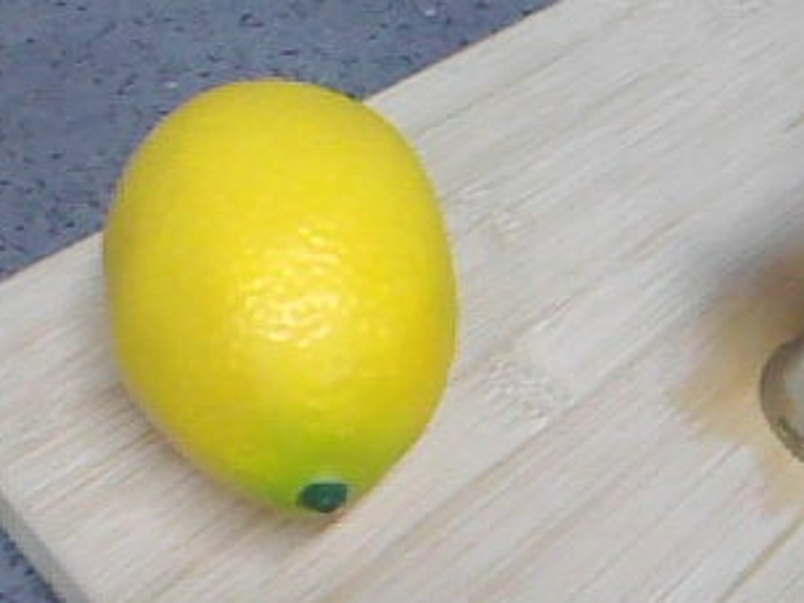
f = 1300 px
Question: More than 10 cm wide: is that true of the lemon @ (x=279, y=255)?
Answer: no

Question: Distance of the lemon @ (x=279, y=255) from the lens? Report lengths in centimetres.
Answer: roughly 21.5 cm

